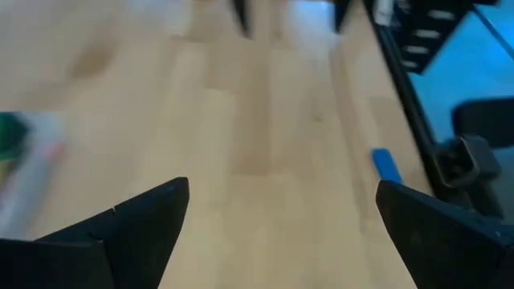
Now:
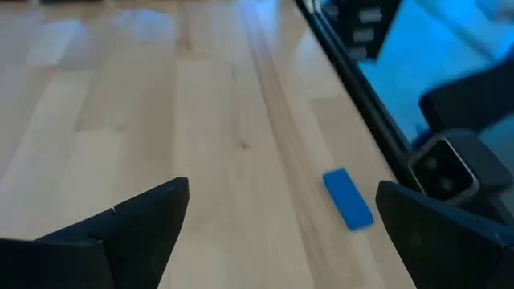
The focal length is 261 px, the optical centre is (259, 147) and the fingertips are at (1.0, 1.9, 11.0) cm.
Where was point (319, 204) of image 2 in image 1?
[366, 168]
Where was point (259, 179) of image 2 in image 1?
[327, 144]
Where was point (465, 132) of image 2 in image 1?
[478, 138]
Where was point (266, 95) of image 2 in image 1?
[336, 87]
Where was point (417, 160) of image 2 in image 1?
[441, 152]
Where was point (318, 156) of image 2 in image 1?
[370, 137]
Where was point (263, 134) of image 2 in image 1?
[332, 114]
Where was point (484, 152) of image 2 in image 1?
[489, 153]
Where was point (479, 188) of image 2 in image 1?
[478, 174]
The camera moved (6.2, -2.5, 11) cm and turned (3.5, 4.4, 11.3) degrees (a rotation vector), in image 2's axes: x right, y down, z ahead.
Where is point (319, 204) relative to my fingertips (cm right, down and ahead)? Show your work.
Match in image 1: (366, 168)
Lens distortion: small
With the camera's turn undone = (366, 168) rotated by (-3.5, -4.4, -11.3) degrees = (347, 164)
Parallax in y = 164 − 204 = -40 px
Pixels from centre = 164 − 147 = 17 px
Depth = (focal length × move down − pixels from centre × move ahead) / parallax = (261 × (-2.5) − 17 × 11) / (-40) = (-652.5 − 187) / (-40) = -839.5 / (-40) = 21.0 cm
Right of the camera = (x − centre x) × depth / focal length = (319 − 259) × 21.0 / 261 = 4.8 cm
Down from the camera = (y − centre y) × depth / focal length = (204 − 147) × 21.0 / 261 = 4.6 cm
From the fingertips = (right, down, depth) − fingertips = (4.8, 4.6, 21.0) − (1.0, 1.9, 11.0) = (3.8, 2.7, 10.0) cm
Between the fingers? no
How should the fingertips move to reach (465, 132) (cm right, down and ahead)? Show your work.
Match in image 1: (478, 138)
Lens distortion: small, but there's too little parallax to triangulate reliably
Depth ≈ 18.2 cm
Right of the camera ≈ 14.6 cm
Down from the camera ≈ -1.0 cm
From the fingertips = (right, down, depth) − fingertips = (14.6, -1.0, 18.2) − (1.0, 1.9, 11.0) = (13.6, -2.9, 7.2) cm
Between the fingers? no
